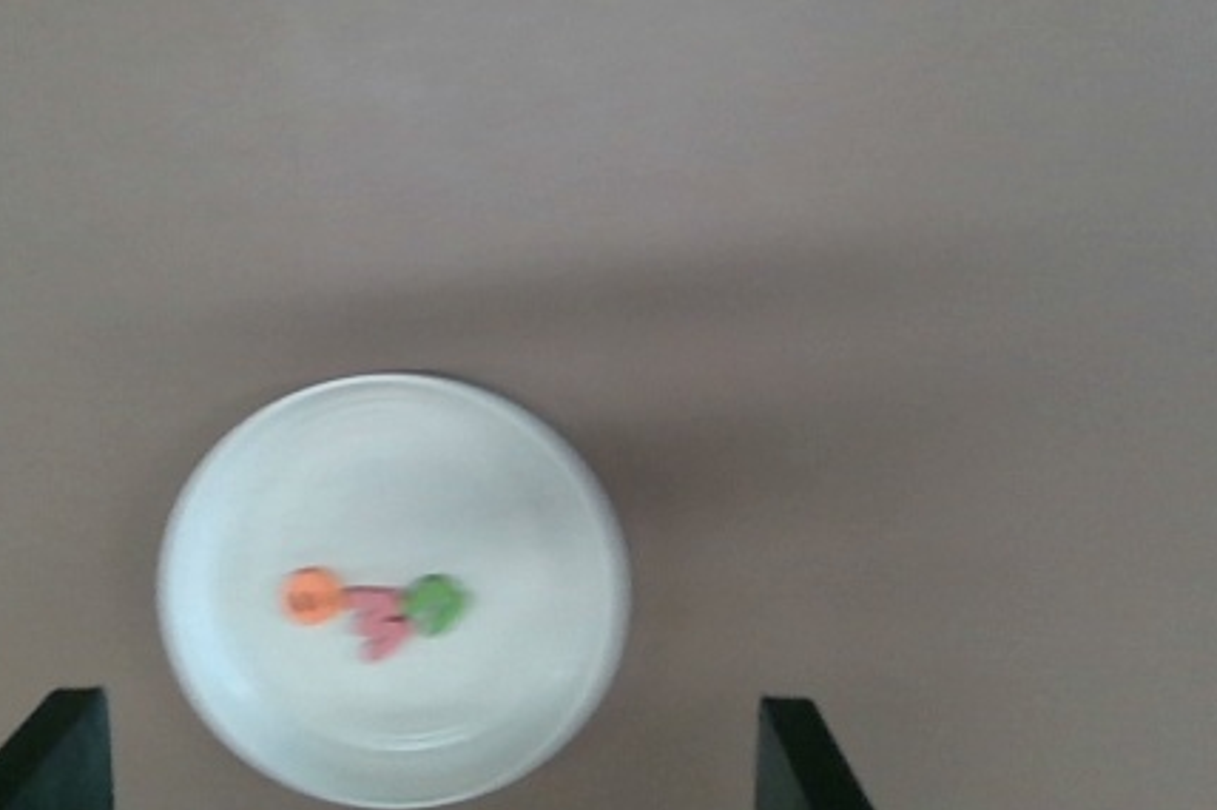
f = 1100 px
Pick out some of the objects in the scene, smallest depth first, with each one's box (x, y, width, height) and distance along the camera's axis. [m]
1. orange candy: [282, 568, 65, 57], 0.492 m
2. white plate: [159, 375, 469, 432], 0.494 m
3. green candy: [401, 574, 68, 63], 0.494 m

